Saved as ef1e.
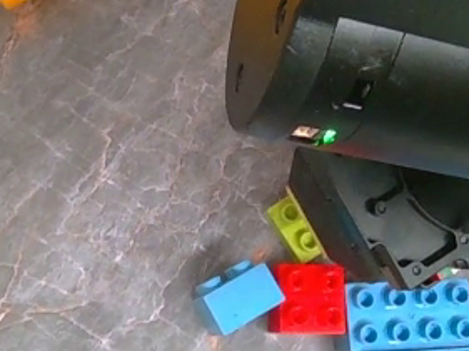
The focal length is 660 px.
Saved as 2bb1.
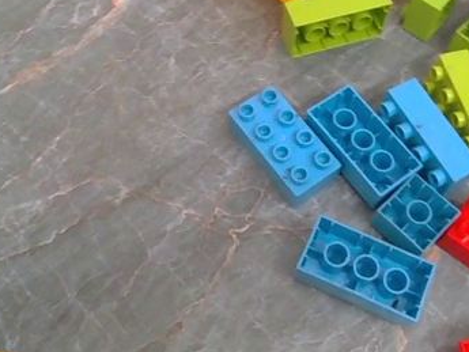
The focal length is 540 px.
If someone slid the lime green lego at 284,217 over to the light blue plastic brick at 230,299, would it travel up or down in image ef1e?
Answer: down
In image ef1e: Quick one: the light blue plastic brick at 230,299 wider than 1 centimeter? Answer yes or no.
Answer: yes
